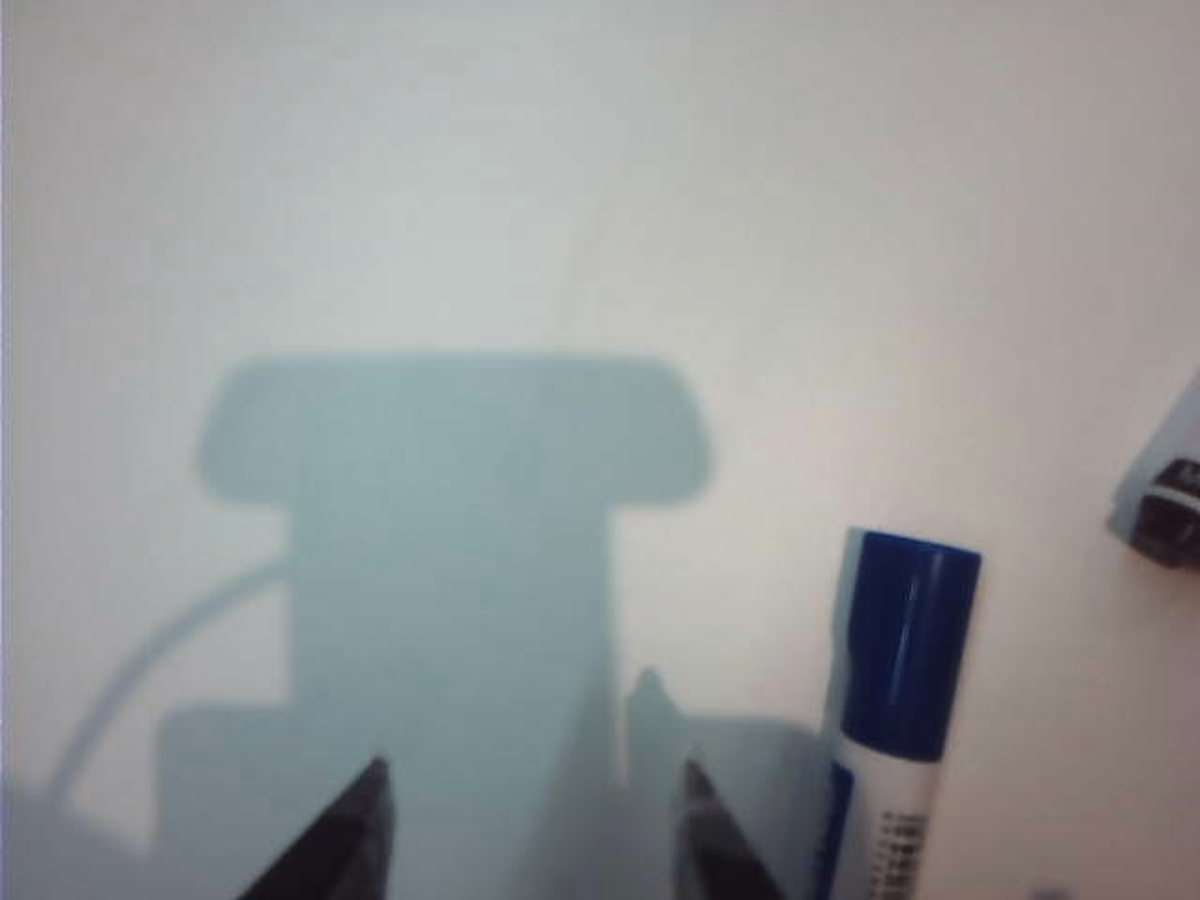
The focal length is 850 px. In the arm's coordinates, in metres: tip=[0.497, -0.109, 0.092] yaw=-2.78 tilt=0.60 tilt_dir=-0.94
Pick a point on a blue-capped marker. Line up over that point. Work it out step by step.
Blue-capped marker: at (914, 585)
Going straight down, the gripper lands at: (608, 701)
Error right in the picture ≈ 0.046 m
Error up in the picture ≈ 0.022 m
Picture right, in the arm's axes = (cos(yaw), sin(yaw)) = (cos(-2.78), sin(-2.78)) = (-0.935, -0.354)
Picture up, in the arm's axes = (-sin(yaw), cos(yaw)) = (0.354, -0.935)
Move = error right × picture right + error up × picture up = 0.046 × (-0.935, -0.354) + 0.022 × (0.354, -0.935) = (-0.035, -0.037) m
New position = tip + move = (0.497, -0.109) + (-0.035, -0.037) = (0.462, -0.146) m
Distance to move = √((-0.035)² + (-0.037)²) = 0.051 m
Lined up before the move (within 0.02 m)? 0.051 ≥ 0.02, so no
